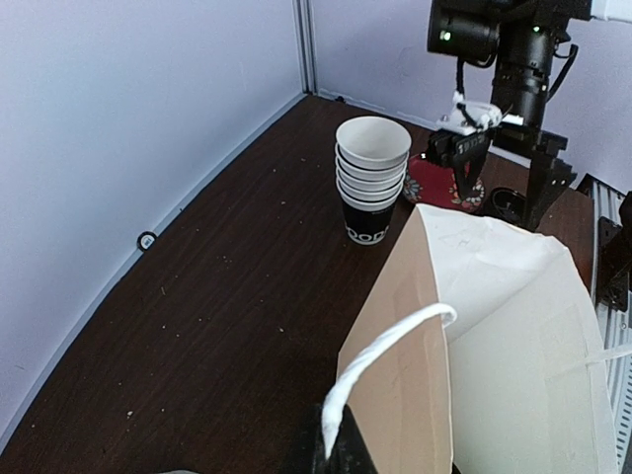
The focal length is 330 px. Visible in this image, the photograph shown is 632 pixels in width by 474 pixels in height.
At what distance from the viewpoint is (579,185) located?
596 millimetres

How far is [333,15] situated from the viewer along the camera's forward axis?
2.025 ft

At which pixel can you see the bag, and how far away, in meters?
[494, 346], 0.220 meters

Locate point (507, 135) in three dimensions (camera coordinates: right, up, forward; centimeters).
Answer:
(16.7, 10.2, 26.2)

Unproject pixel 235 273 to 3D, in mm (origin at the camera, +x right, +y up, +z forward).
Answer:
(-134, -39, 488)

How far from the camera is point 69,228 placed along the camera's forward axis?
403 mm

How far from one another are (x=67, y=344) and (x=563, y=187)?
71.9 centimetres

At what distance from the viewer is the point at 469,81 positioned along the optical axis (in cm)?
58.3

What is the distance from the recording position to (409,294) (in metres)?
0.171

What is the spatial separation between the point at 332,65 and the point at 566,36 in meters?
0.620

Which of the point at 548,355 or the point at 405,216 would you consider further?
the point at 405,216

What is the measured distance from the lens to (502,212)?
1.483ft

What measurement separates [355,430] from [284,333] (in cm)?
36.6

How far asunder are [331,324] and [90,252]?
1.328 ft

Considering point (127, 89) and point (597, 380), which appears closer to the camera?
point (597, 380)

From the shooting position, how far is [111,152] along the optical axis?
1.392 ft

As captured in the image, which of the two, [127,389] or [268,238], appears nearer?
[127,389]

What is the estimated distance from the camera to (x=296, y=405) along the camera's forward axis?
375 mm
